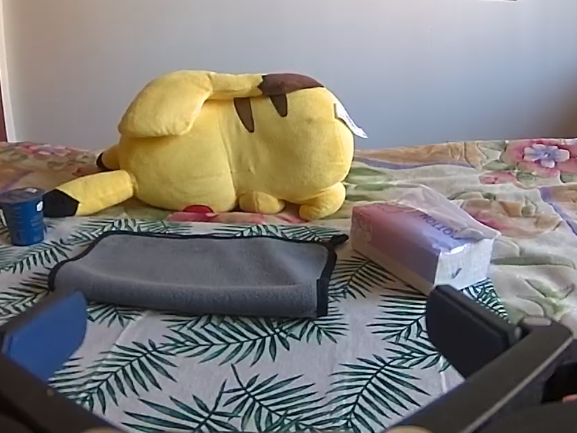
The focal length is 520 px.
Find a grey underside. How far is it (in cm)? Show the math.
Position in the image: (234, 276)
Edge pixels: (57, 268), (319, 278)
Size in pixels = sqrt((319 - 57)^2 + (278 - 268)^2) = 262 px
True size: about 27.8 cm
Distance = focal length * true size / size in pixels = 520 * 27.8 / 262 = 55.2 cm
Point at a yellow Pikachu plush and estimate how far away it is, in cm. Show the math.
Position in the image: (203, 137)
Edge pixels: (203, 205), (205, 71)
Size in pixels = sqrt((205 - 203)^2 + (205 - 71)^2) = 134 px
True size: about 21.4 cm
Distance = focal length * true size / size in pixels = 520 * 21.4 / 134 = 83.0 cm
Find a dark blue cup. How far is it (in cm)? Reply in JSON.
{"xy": [20, 204], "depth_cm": 62.9}
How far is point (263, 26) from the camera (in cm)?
176.1
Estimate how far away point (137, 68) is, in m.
1.885
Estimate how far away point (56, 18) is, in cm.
188.0
